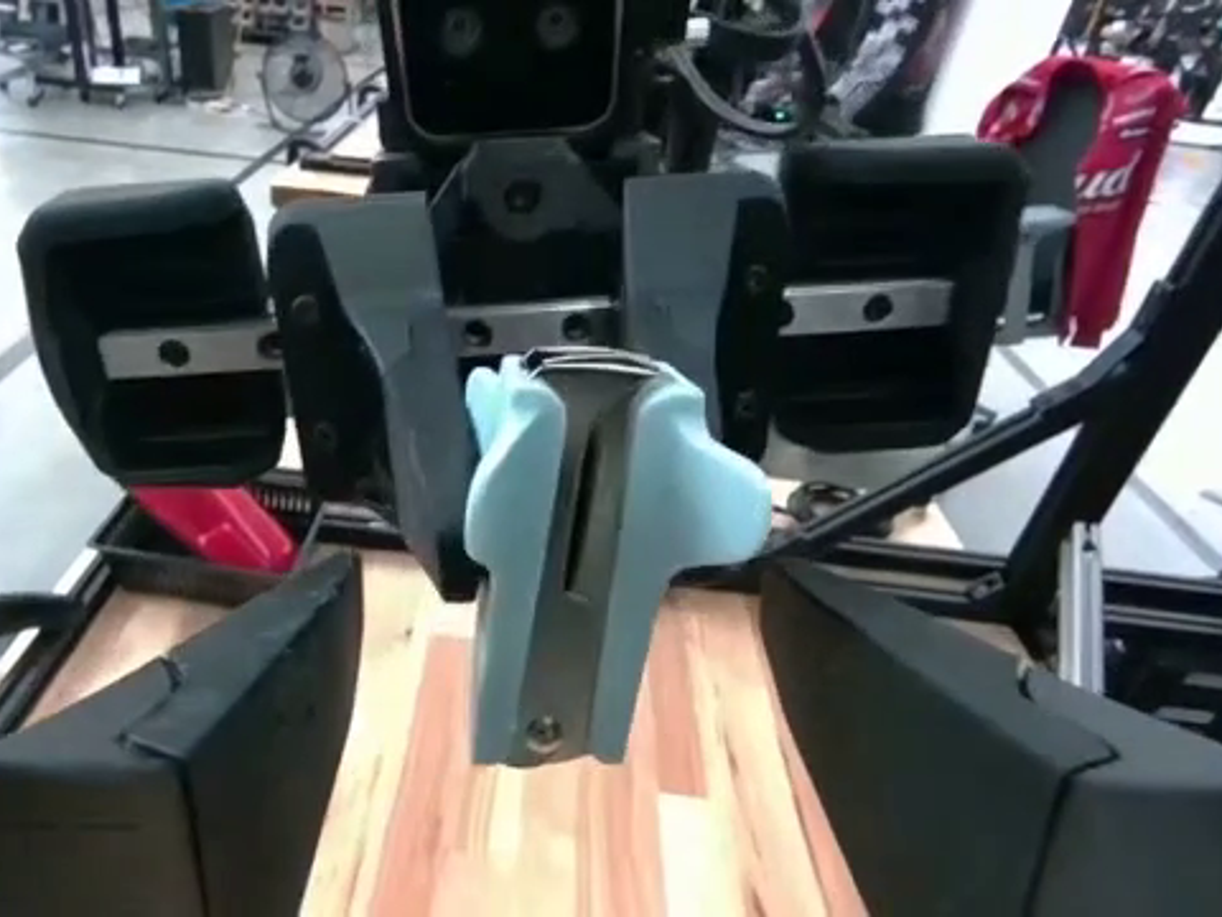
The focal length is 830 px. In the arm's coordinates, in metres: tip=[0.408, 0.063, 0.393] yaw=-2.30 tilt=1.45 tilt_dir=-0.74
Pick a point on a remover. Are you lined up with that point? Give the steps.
Remover: pixel (576, 510)
Where the gripper would land if lowered straight down: (568, 609)
Gap right in the image ≈ -0.002 m
Gap up in the image ≈ -0.007 m, ignoring height (the point only appears above the landing spot because of the viewpoint)
Image right, in the arm's axes = (cos(yaw), sin(yaw)) = (cos(-2.30), sin(-2.30)) = (-0.666, -0.746)
Image up, in the arm's axes = (-sin(yaw), cos(yaw)) = (0.746, -0.666)
Move = gap right · image right + gap up · image up = -0.002 · (-0.666, -0.746) + (-0.007) · (0.746, -0.666) = (-0.004, 0.006) m
New position = tip + move = (0.408, 0.063) + (-0.004, 0.006) = (0.404, 0.069) m
Distance to move = √((-0.004)² + 0.006²) = 0.007 m
Lined up (within 0.02 m)? 0.007 < 0.02, so yes
